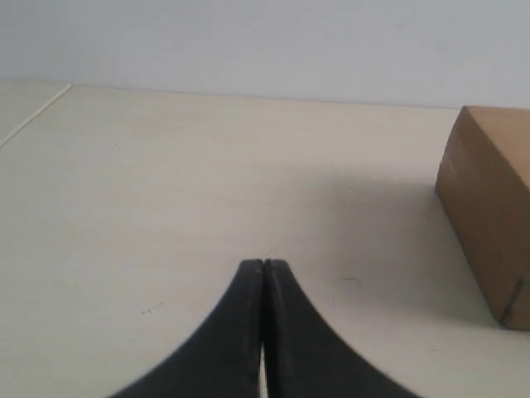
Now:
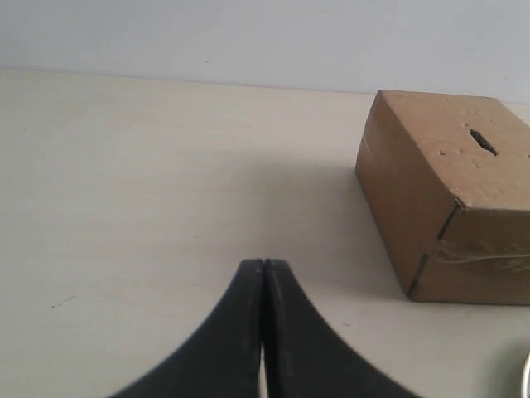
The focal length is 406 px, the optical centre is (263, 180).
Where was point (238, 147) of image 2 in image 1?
[312, 163]
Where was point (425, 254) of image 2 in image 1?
[519, 281]
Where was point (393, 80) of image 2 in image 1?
[476, 95]
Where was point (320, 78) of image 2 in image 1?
[396, 94]
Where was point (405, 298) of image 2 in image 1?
[497, 326]
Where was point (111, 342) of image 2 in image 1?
hidden
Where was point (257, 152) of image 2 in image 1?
[332, 169]
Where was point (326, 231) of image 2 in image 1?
[406, 251]
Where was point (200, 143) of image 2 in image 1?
[276, 159]
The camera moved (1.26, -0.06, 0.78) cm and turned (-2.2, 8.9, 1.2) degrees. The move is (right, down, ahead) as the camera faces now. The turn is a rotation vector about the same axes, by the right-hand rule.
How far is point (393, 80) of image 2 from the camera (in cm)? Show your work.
Match in image 1: (476, 95)
Lens distortion: small
Corrected for the turn = (476, 95) rotated by (2.2, -8.9, -1.2) degrees = (401, 81)
Disparity in x = 401 - 393 = 8 px, too small to triangulate
Estimated depth ~ 68.6 cm
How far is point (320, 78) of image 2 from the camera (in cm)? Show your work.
Match in image 1: (396, 94)
Lens distortion: small
Corrected for the turn = (396, 94) rotated by (2.2, -8.9, -1.2) degrees = (328, 79)
Disparity in x = 328 - 320 = 8 px, too small to triangulate
Estimated depth ~ 67.5 cm
